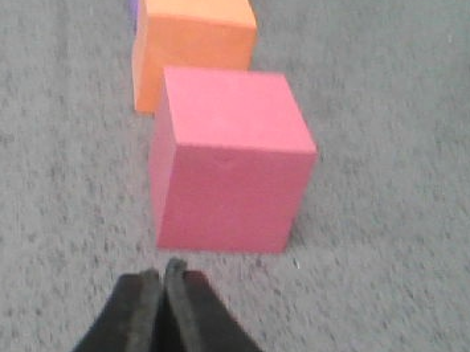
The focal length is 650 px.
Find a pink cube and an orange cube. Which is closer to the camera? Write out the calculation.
Pink cube: pixel (233, 154), depth ≈ 26.1 cm
Orange cube: pixel (195, 15), depth ≈ 34.2 cm
Compare the depths: 26.1 < 34.2
Closer: pink cube
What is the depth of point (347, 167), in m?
0.362
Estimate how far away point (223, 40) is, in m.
0.347
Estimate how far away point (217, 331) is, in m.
0.094
